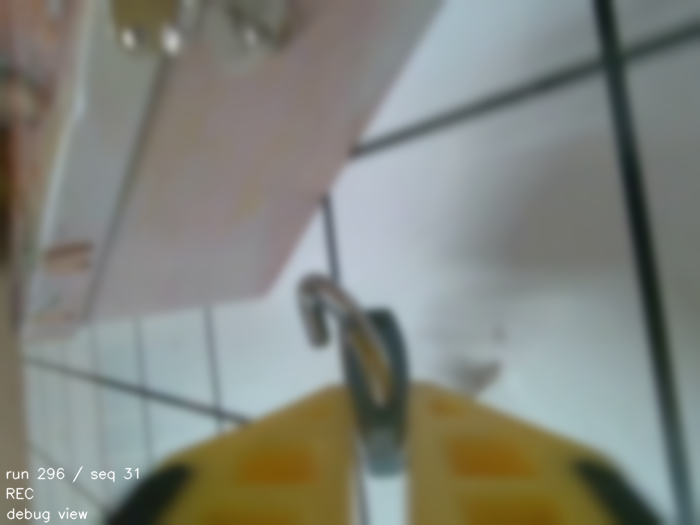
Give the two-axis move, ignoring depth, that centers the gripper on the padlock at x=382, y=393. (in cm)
0.0 cm to the right and 0.1 cm up, roughly.
